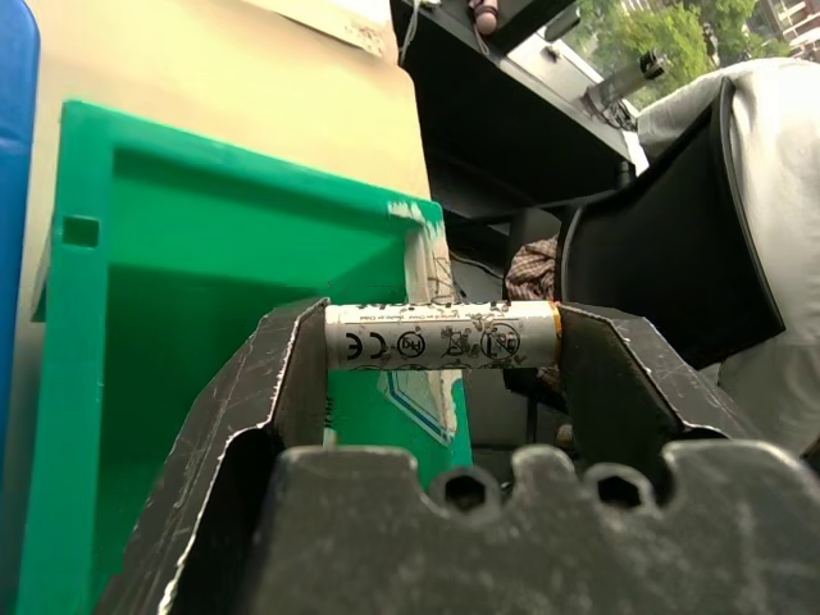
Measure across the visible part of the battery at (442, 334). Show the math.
Actual size ≈ 1.3 cm
Edges: (442, 305), (443, 368)
Size in the image = √((443 − 442)² + (368 − 305)²) = 63 px
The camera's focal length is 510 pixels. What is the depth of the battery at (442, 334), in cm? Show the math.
Distance from the camera = focal length × actual size ÷ size in the image = 510 × 1.3 ÷ 63 = 10.5 cm
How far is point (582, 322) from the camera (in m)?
0.090
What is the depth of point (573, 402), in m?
0.094
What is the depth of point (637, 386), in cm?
6.9
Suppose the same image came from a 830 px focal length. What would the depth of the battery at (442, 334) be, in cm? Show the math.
Distance from the camera = focal length × actual size ÷ size in the image = 830 × 1.3 ÷ 63 = 17.1 cm
